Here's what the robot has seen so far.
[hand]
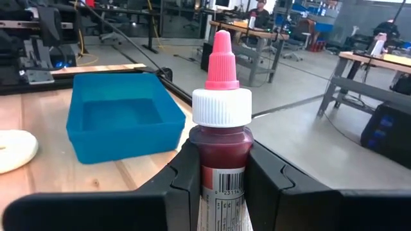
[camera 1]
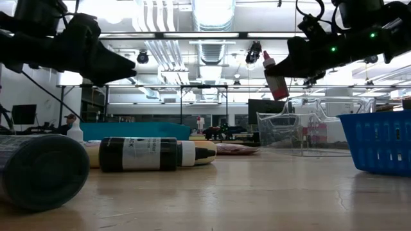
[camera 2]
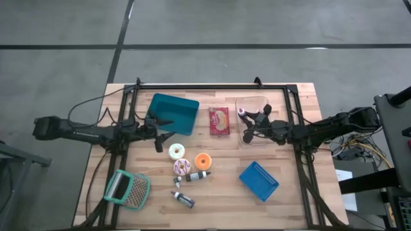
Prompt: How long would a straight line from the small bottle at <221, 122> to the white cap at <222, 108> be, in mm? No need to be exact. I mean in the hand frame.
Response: 6

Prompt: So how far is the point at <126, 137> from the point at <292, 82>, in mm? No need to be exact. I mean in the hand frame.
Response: 4088

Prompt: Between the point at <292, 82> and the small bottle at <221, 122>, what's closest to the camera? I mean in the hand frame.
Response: small bottle at <221, 122>

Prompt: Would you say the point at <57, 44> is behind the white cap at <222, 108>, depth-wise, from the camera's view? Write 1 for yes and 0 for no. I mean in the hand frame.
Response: 1

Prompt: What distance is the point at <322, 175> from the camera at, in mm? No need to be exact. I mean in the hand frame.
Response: 1724

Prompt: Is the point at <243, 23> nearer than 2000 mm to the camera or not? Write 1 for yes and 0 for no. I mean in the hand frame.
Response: 0

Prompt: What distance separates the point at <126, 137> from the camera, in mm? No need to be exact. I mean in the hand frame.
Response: 329

